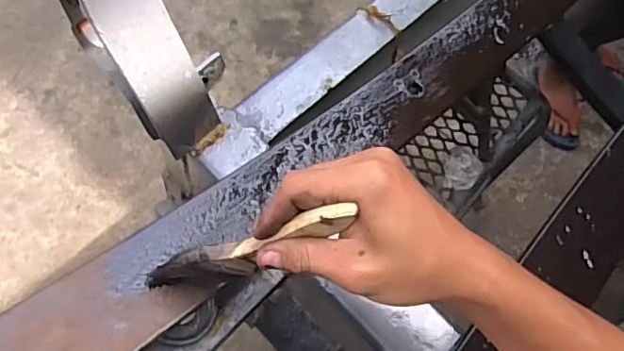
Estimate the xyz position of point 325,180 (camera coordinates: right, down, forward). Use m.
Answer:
(0.007, 0.002, 0.256)

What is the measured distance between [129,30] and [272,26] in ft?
4.751

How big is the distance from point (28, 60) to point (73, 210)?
54.0cm

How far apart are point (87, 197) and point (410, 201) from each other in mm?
1424

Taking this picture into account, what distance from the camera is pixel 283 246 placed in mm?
274

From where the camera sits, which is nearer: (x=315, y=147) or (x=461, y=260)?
(x=461, y=260)

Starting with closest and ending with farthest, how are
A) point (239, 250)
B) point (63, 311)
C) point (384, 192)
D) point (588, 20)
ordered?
1. point (384, 192)
2. point (239, 250)
3. point (63, 311)
4. point (588, 20)

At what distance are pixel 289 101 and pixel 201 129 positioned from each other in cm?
8.5

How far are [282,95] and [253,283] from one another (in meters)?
0.165

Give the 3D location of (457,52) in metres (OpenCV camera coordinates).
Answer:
(0.147, -0.125, 0.539)

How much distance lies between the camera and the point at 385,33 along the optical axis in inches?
20.27

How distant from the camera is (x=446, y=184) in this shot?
0.968 metres

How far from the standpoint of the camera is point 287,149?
443mm

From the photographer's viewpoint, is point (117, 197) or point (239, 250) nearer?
point (239, 250)

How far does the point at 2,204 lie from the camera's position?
1.478 meters

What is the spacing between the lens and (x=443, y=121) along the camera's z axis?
3.336 ft

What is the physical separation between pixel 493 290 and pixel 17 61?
5.860 ft

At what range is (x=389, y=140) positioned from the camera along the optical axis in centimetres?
47.6

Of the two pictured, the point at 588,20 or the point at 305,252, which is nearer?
the point at 305,252

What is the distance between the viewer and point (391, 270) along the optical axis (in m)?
0.258

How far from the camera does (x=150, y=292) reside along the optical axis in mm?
352

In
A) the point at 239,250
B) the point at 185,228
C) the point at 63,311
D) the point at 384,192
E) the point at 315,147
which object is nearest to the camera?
the point at 384,192

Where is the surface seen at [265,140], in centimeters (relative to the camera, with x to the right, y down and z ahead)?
(-4.0, -3.0, 45.5)
